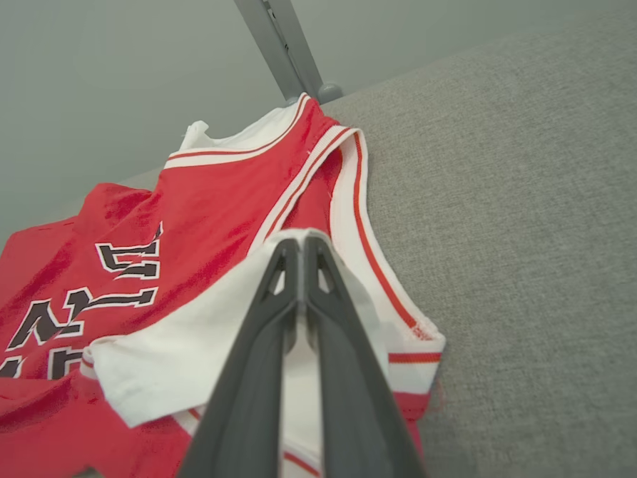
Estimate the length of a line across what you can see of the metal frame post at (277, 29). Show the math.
Physical span ≈ 7.2 cm
Opposite edges: (255, 42), (297, 19)
Span in pixels = √((297 − 255)² + (42 − 19)²) = 48 px
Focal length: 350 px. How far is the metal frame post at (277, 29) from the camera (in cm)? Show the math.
Distance from the camera = focal length × physical span / span in pixels = 350 × 7.2 / 48 = 52.5 cm
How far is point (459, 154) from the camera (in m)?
0.197
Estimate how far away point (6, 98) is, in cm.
63.3
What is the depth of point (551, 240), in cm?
14.5
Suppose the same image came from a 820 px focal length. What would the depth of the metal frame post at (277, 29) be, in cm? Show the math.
Distance from the camera = focal length × physical span / span in pixels = 820 × 7.2 / 48 = 123.0 cm
